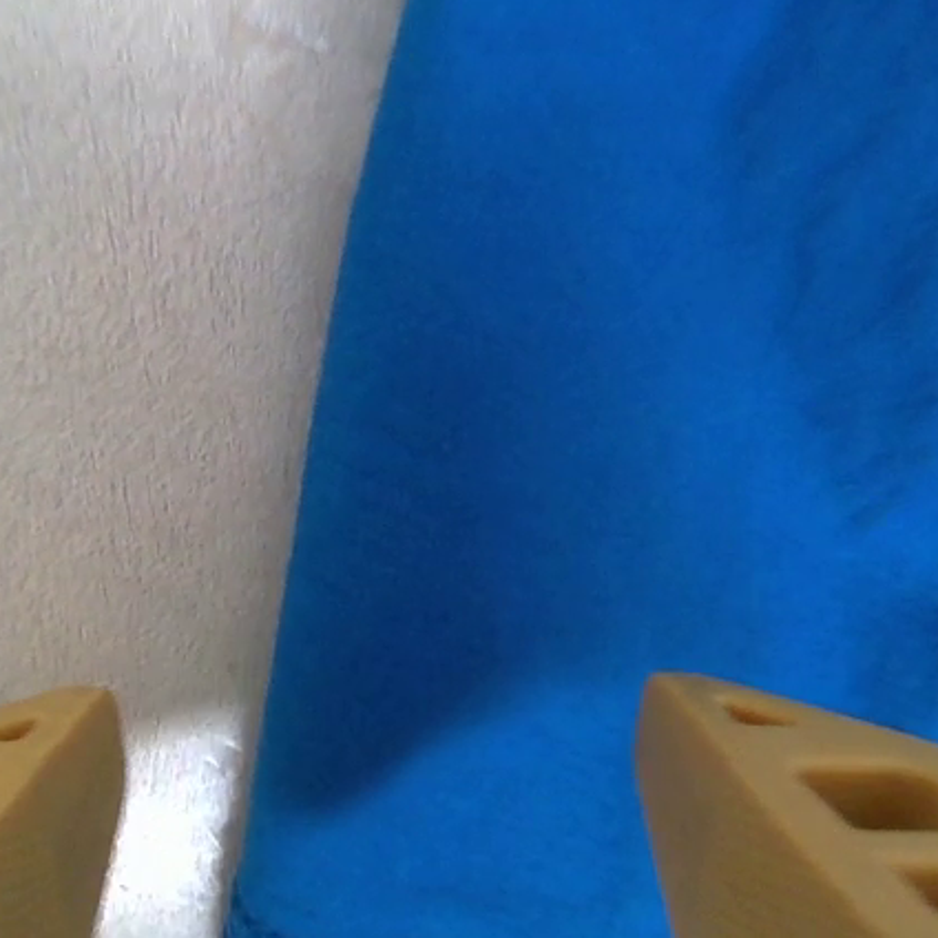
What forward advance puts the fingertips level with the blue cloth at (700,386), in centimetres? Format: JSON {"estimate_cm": 3.5}
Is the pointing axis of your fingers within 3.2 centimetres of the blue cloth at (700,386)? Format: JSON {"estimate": false}
